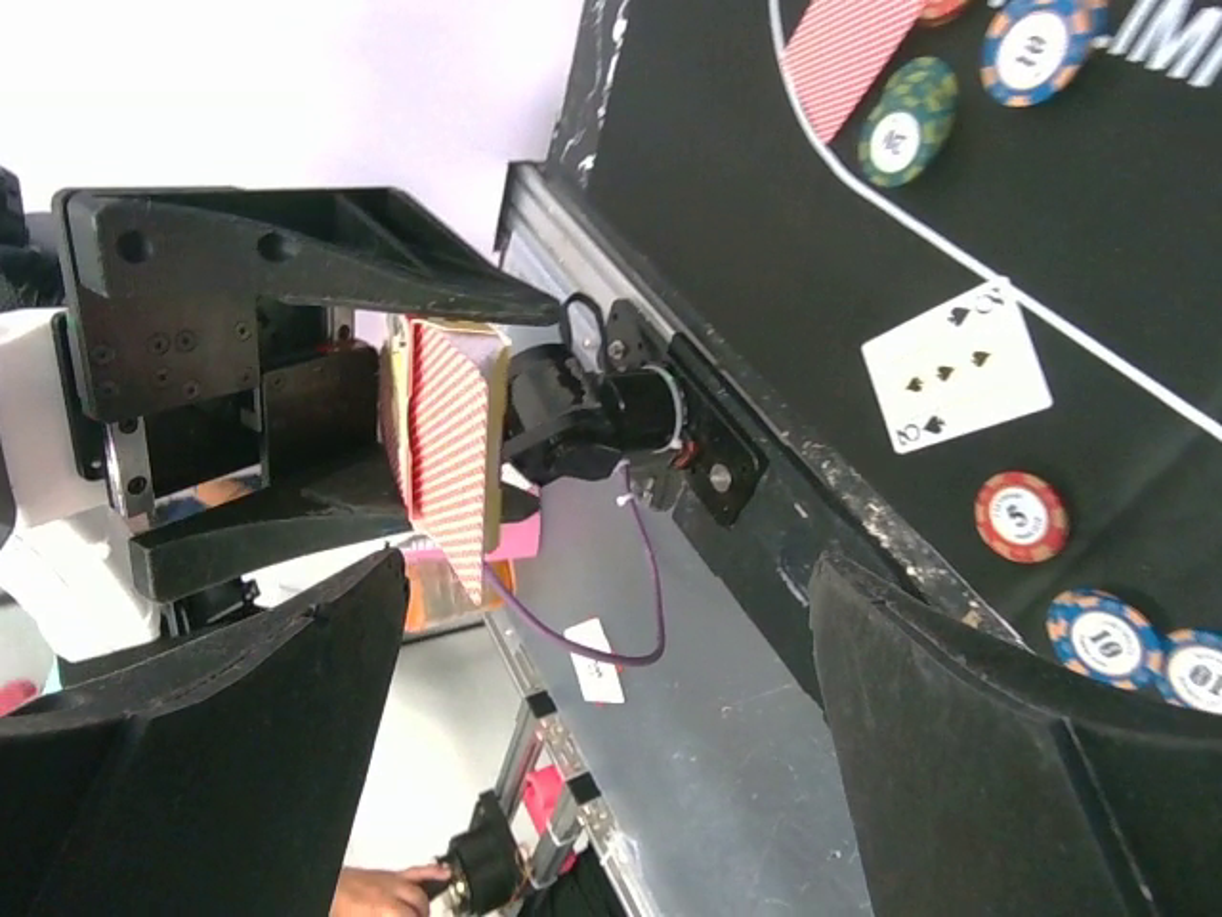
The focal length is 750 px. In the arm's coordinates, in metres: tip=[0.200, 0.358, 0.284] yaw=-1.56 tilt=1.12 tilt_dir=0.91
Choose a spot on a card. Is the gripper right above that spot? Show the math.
Card: pixel (957, 373)
Spot straight below the gripper: (1200, 421)
Offset right in the image ≈ -0.104 m
Offset up in the image ≈ 0.005 m
Image right, in the arm's axes = (cos(yaw), sin(yaw)) = (cos(-1.56), sin(-1.56)) = (0.011, -1.000)
Image up, in the arm's axes = (-sin(yaw), cos(yaw)) = (1.000, 0.011)
Move = offset right * image right + offset up * image up = -0.104 * (0.011, -1.000) + 0.005 * (1.000, 0.011) = (0.004, 0.104) m
New position = tip + move = (0.200, 0.358) + (0.004, 0.104) = (0.204, 0.462) m
Length of the move = sqrt(0.004^2 + 0.104^2) = 0.104 m
Lined up (within 0.02 m)? 0.104 >= 0.02, so no
